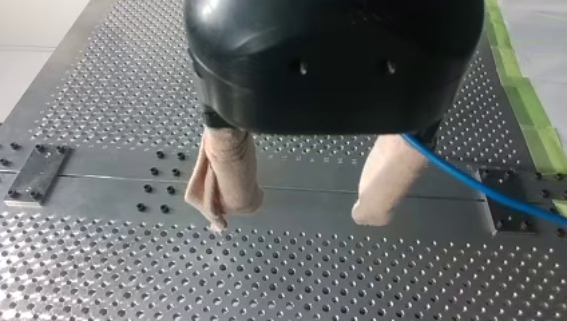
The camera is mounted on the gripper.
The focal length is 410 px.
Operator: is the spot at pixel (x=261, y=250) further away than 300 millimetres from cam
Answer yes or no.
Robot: Yes.
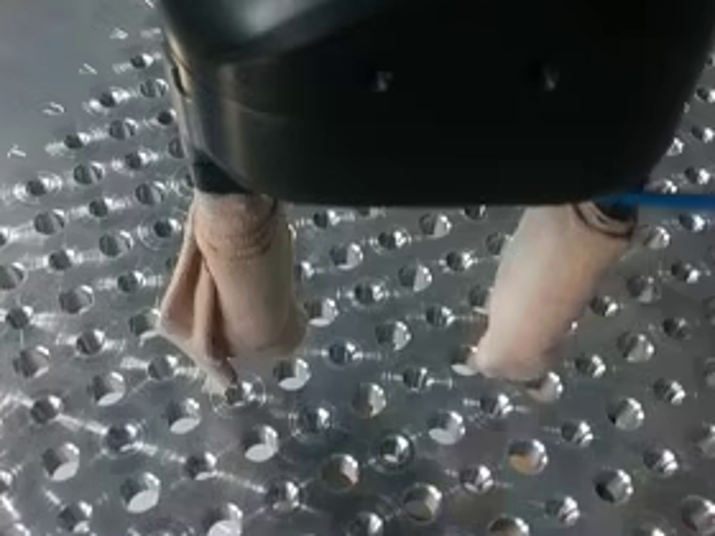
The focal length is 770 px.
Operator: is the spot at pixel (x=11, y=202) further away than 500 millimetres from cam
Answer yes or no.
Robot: No.
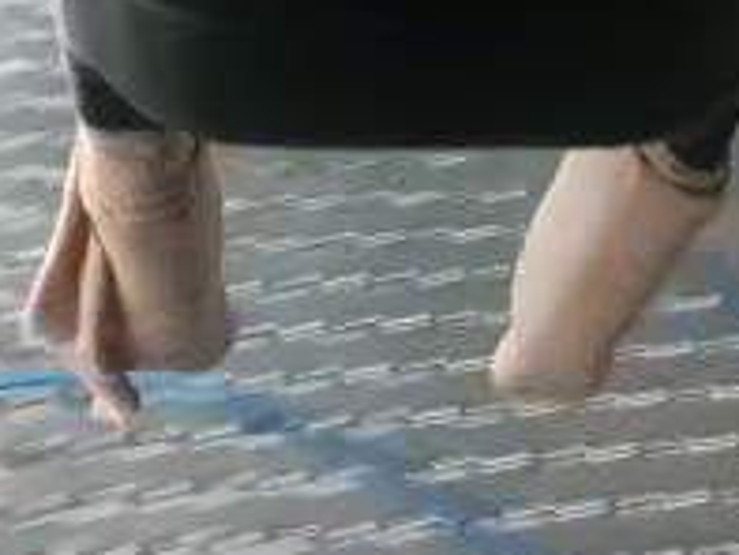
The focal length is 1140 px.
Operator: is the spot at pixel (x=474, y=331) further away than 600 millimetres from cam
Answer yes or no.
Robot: No.
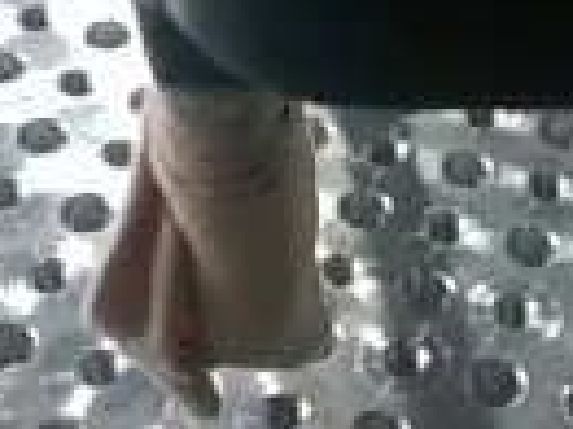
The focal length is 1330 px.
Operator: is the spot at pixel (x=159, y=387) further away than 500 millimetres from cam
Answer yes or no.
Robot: No.
